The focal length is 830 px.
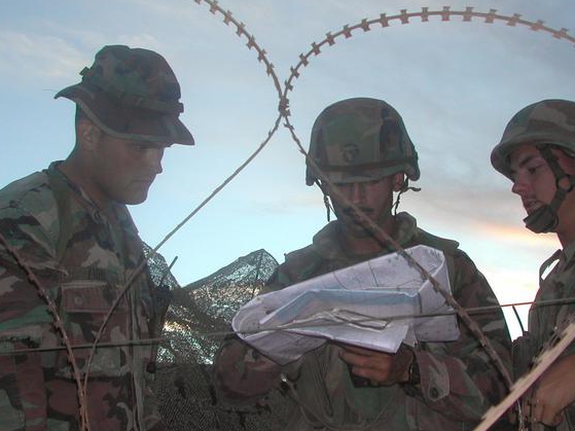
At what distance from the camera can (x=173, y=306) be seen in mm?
4718

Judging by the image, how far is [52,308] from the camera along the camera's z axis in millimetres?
2647

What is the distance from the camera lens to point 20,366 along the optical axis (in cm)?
329

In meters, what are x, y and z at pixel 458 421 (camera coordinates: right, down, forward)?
(0.78, 0.94, 3.78)

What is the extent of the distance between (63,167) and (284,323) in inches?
59.7

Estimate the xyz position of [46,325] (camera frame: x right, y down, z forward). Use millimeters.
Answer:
(-948, 433, 3301)

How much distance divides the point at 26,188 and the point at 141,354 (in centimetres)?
98

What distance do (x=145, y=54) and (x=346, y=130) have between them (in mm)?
1095

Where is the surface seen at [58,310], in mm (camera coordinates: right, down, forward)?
(-945, 389, 3450)

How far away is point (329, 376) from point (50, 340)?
1307 millimetres

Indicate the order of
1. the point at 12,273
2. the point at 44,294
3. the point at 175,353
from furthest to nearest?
the point at 175,353 > the point at 12,273 > the point at 44,294

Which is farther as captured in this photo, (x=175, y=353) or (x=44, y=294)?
(x=175, y=353)

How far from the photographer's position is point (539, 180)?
3750 millimetres

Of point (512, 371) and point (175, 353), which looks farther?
point (175, 353)

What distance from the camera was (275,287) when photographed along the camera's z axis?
414 cm

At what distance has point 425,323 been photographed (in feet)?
10.7

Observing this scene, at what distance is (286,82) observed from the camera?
2.98 m

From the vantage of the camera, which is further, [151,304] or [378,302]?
[151,304]

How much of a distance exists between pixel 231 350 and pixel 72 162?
45.8 inches

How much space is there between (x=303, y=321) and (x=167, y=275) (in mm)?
1835

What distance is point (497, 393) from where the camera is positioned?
372 centimetres

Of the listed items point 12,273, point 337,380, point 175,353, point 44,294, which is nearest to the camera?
point 44,294

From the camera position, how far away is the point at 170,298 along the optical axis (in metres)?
4.35
